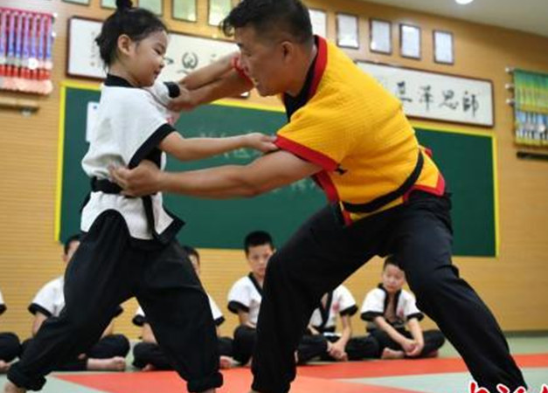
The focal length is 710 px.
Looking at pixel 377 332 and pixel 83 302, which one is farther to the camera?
pixel 377 332

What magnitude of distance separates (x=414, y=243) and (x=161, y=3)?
4.69 m

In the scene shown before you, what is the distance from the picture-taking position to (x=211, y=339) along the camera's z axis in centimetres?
226

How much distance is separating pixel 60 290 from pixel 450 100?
15.1 ft

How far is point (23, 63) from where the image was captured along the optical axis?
218 inches

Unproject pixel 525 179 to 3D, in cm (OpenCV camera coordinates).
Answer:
(275, -19, 791)

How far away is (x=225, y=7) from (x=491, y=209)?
349 centimetres

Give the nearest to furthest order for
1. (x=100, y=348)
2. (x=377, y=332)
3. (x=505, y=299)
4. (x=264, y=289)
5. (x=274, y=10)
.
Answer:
(x=274, y=10)
(x=264, y=289)
(x=100, y=348)
(x=377, y=332)
(x=505, y=299)

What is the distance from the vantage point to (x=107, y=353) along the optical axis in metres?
4.42

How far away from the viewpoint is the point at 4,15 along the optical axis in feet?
18.1

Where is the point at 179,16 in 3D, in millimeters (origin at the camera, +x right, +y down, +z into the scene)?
(-834, -1594, 6272)

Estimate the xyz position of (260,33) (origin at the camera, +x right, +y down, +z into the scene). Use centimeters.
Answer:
(-4, -47, 206)

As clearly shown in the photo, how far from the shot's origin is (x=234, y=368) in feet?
14.2

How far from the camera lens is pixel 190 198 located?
5.97 meters

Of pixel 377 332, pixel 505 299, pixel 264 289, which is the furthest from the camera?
pixel 505 299

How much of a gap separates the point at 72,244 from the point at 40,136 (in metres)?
1.45

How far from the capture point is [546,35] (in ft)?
27.2

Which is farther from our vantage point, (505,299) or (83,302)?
(505,299)

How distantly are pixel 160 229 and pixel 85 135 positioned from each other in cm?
376

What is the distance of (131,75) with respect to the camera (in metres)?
2.31

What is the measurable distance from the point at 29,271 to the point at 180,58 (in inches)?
87.4

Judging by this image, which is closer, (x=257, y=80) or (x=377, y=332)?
(x=257, y=80)

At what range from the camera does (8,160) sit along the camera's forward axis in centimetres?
549
